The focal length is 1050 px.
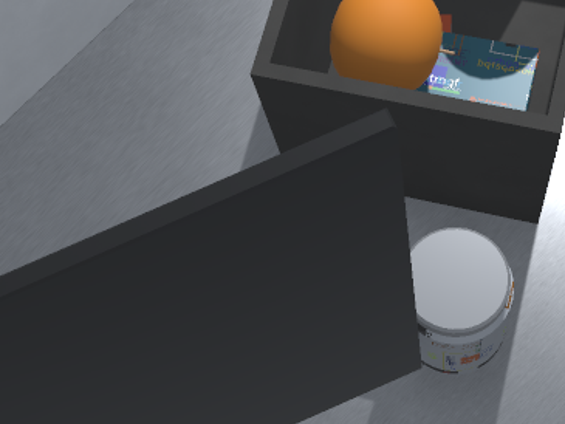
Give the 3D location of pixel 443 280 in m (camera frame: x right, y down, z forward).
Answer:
(0.101, 0.043, 0.657)

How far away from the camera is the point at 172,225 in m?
0.328

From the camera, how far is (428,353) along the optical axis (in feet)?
2.344

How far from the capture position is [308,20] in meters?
0.759

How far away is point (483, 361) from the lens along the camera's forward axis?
0.739 m

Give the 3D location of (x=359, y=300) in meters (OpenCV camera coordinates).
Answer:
(0.036, 0.041, 0.485)

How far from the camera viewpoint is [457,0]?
864mm

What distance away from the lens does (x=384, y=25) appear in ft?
2.280

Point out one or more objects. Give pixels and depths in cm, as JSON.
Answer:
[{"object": "jar", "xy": [460, 299], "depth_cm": 65.2}]

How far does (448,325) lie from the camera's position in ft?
2.123

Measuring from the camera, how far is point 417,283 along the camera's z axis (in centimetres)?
65.9
